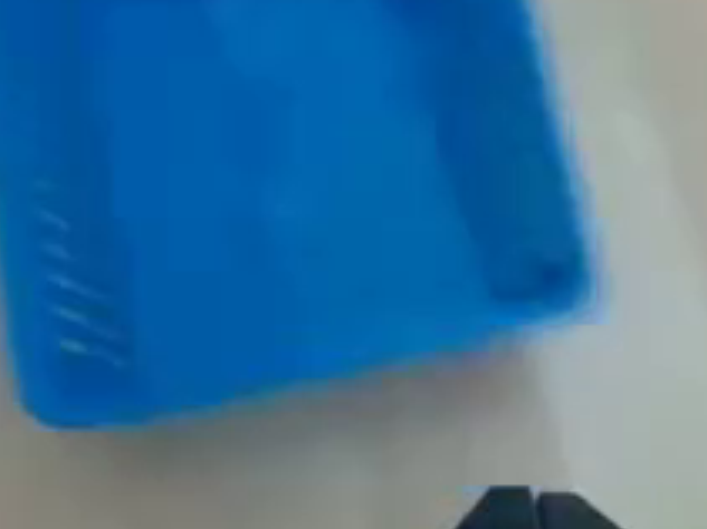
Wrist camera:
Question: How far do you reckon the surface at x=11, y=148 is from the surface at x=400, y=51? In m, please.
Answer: 0.103

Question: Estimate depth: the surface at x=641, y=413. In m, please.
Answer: 0.259

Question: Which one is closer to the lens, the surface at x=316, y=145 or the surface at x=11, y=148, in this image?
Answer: surface at x=11, y=148

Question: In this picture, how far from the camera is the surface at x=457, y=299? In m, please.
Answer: 0.266

